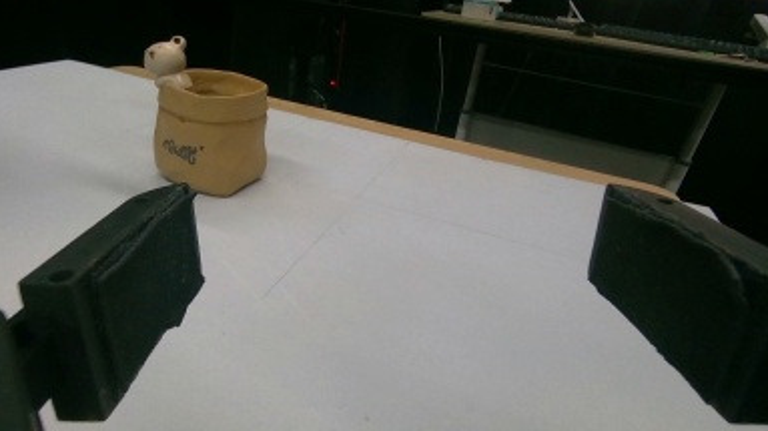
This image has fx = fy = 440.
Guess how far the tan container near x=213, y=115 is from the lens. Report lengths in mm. about 294 mm
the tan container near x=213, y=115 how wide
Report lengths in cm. about 7.8 cm
